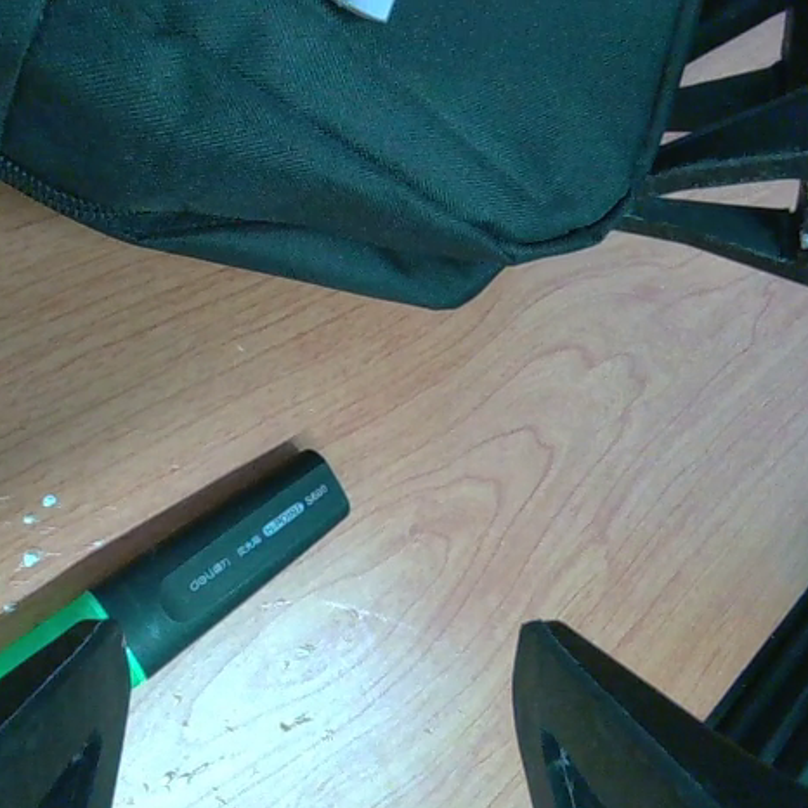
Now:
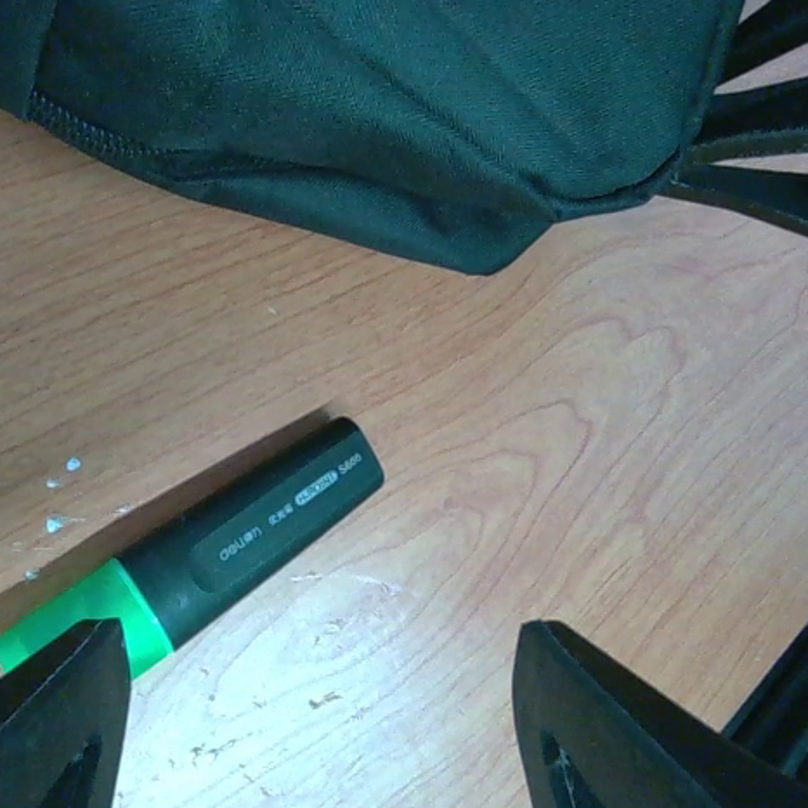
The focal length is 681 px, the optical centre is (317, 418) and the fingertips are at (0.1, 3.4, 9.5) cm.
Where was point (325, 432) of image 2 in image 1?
[291, 465]
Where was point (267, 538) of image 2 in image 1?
[236, 568]
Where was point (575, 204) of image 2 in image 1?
[528, 247]
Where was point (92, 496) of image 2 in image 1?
[68, 531]
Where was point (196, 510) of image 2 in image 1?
[167, 543]
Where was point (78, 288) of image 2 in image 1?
[53, 332]
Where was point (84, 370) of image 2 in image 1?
[59, 410]
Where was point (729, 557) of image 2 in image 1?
[691, 574]
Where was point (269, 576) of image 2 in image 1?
[239, 604]
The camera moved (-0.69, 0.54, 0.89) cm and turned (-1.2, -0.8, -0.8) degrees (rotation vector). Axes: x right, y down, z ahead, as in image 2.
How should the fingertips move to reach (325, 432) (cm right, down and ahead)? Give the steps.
Match in image 1: (291, 465)
Lens distortion: small
With the camera's turn undone = (291, 465) rotated by (1.2, 0.8, 0.8) degrees = (300, 450)
Shift in x = 300 - 325 = -25 px
Pixels from centre = 300 - 317 = -17 px
Depth = (focal length * move right - pixels from centre * move ahead) / shift = (681 * (-0.69) - (-17) * 0.89) / (-25) = (-469.89 - (-15.13)) / (-25) = -454.76 / (-25) = 18.2 cm
Right of the camera = (x - centre x) * depth / focal length = (325 - 317) * 18.2 / 681 = 0.2 cm
Down from the camera = (y - centre y) * depth / focal length = (432 - 418) * 18.2 / 681 = 0.4 cm
Offset = (right, down, depth) - fingertips = (0.2, 0.4, 18.2) - (0.1, 3.4, 9.5) = (0.1, -3.0, 8.7) cm
Is that point where the fingertips would close? no
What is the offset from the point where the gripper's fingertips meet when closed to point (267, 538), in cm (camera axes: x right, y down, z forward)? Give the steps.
Match in image 1: (236, 568)
Lens distortion: small
With the camera's turn undone = (236, 568) rotated by (1.2, 0.8, 0.8) degrees = (244, 552)
Shift in x = 244 - 267 = -23 px
Pixels from centre = 244 - 317 = -73 px
Depth = (focal length * move right - pixels from centre * move ahead) / shift = (681 * (-0.69) - (-73) * 0.89) / (-23) = (-469.89 - (-64.97)) / (-23) = -404.92 / (-23) = 17.6 cm
Right of the camera = (x - centre x) * depth / focal length = (267 - 317) * 17.6 / 681 = -1.3 cm
Down from the camera = (y - centre y) * depth / focal length = (538 - 418) * 17.6 / 681 = 3.1 cm
Offset = (right, down, depth) - fingertips = (-1.3, 3.1, 17.6) - (0.1, 3.4, 9.5) = (-1.4, -0.3, 8.1) cm
Is that point where the fingertips would close? no
